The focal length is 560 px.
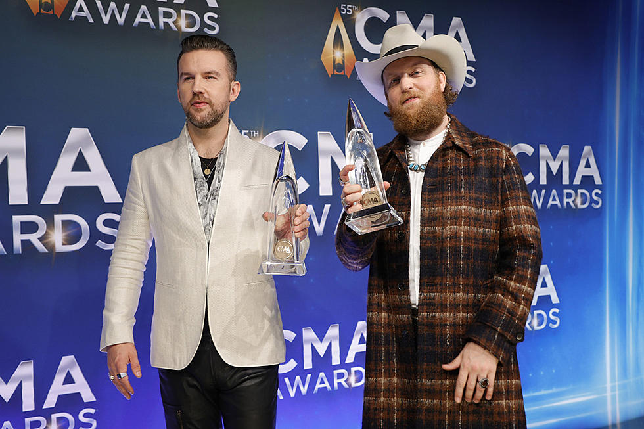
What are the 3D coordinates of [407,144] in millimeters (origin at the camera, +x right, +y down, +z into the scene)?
(297, -242, 1942)

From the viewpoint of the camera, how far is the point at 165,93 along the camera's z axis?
289 centimetres

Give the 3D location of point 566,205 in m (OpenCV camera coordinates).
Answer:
(1.70, -0.06, 3.90)

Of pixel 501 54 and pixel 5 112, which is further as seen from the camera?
pixel 501 54

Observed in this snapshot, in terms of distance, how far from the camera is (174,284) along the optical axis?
191 centimetres

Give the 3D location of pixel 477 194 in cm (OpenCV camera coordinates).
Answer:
(49, -6, 175)

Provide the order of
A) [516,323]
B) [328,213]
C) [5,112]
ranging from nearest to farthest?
[516,323]
[5,112]
[328,213]

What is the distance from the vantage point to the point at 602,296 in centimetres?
405

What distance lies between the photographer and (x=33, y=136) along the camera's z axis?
263 centimetres

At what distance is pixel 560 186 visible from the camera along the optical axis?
12.7 feet

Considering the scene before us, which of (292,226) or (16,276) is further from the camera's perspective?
(16,276)

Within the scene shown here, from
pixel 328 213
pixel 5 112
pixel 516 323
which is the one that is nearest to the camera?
pixel 516 323

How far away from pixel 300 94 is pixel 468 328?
6.22 ft

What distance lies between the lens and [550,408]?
151 inches

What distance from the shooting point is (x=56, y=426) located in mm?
2672

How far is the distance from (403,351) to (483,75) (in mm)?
2458

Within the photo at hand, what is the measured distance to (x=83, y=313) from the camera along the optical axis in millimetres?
2730

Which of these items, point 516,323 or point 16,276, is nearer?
point 516,323

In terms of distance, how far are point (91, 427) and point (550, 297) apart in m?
2.96

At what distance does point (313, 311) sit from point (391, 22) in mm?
1789

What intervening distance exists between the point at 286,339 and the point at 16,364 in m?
1.33

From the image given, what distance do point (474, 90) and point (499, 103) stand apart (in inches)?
8.6

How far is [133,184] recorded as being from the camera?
6.63 feet
